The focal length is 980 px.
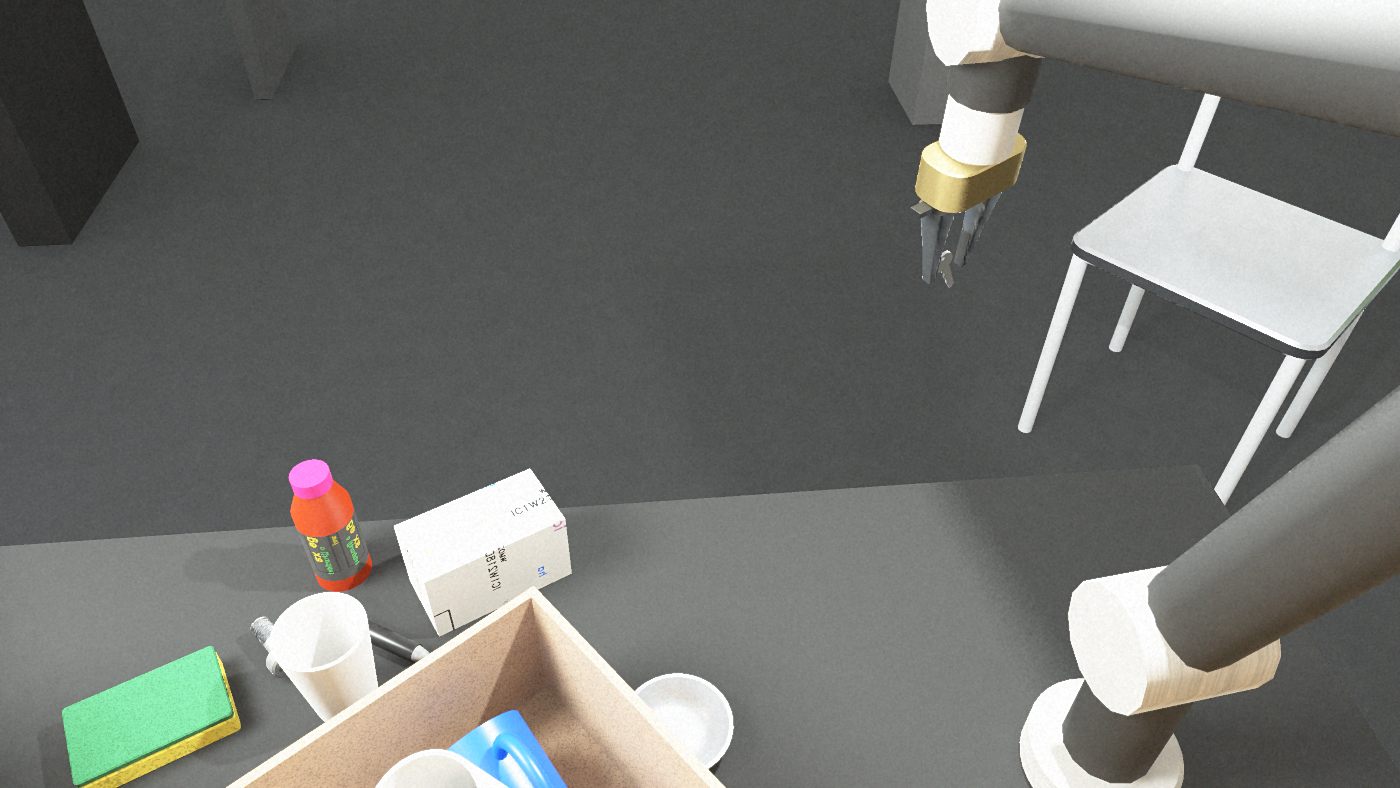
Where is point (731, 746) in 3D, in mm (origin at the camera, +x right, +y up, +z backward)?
(23, -263, -734)

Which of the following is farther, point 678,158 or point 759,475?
point 678,158

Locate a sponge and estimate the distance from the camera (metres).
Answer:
(149,721), 0.715 metres

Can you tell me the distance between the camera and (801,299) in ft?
7.761

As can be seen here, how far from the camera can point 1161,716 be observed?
620 millimetres

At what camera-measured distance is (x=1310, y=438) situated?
6.680 feet

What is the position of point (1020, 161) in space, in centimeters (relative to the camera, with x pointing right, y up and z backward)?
(25.1, 18.2, -77.3)

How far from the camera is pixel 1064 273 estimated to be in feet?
8.074

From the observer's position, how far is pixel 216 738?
2.388 feet

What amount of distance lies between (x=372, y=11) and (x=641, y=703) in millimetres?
3613

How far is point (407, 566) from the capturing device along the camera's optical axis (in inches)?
32.10

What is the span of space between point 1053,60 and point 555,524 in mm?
3190

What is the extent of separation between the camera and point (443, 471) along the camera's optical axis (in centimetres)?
193.3

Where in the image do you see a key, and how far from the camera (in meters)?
[945,267], 0.852 meters

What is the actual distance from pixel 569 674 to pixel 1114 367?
5.988 feet

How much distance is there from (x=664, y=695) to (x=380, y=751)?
0.209 m

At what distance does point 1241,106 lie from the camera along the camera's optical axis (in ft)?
10.377

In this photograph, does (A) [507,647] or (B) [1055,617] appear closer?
(A) [507,647]

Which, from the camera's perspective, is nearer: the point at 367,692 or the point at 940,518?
the point at 367,692
